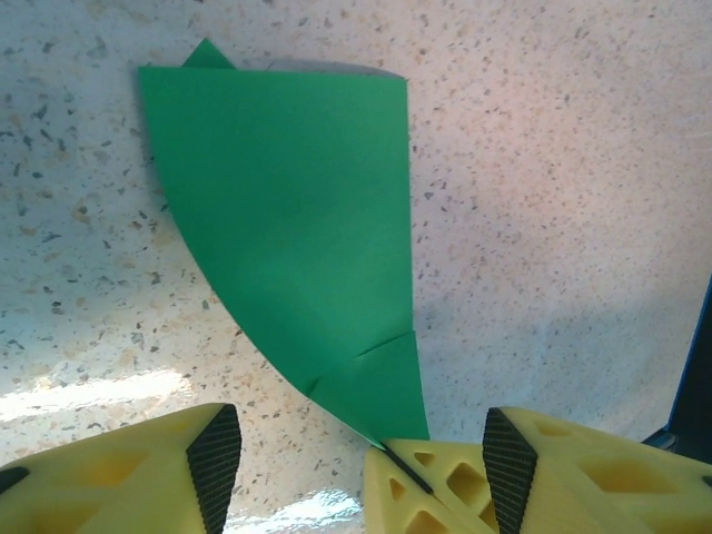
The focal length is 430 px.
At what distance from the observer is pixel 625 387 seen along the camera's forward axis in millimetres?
399

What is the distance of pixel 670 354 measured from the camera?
465 mm

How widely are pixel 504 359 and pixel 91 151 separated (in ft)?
0.737

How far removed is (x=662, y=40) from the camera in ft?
0.924

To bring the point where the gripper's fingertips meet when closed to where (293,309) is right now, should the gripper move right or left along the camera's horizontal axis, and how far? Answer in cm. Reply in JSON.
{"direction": "left", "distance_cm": 2.3}

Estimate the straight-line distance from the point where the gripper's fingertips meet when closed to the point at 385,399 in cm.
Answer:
9.7

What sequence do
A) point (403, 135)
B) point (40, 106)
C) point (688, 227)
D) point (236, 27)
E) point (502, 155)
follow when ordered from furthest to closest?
point (688, 227)
point (502, 155)
point (403, 135)
point (236, 27)
point (40, 106)

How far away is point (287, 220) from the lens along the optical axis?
14.2cm

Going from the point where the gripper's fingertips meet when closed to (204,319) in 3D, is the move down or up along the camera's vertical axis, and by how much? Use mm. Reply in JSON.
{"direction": "up", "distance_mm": 18}

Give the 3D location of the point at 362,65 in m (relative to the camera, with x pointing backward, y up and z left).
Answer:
(-0.147, 0.069, -0.002)

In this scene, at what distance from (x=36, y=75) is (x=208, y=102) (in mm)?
39

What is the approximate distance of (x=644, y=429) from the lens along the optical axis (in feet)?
1.550

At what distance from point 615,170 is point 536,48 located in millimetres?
124

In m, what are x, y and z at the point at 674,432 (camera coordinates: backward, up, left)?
(-0.560, -0.217, -0.417)

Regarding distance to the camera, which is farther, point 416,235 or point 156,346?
point 416,235

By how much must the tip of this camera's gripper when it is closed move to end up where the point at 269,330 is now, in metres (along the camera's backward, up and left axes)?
(-0.055, 0.012, 0.031)

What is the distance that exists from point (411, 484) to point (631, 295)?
303 millimetres

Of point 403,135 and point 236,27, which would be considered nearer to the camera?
point 236,27

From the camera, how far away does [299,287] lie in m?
0.151

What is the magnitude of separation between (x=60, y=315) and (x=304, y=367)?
0.264 feet

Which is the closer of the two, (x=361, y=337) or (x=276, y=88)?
(x=276, y=88)

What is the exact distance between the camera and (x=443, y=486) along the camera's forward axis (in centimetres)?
13.5

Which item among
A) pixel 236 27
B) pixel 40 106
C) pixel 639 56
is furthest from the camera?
pixel 639 56

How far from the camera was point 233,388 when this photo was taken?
146 millimetres

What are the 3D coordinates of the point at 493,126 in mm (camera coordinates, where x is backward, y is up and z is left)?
(-197, 64, -63)

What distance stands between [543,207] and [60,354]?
0.228m

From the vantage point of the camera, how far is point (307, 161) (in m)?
0.141
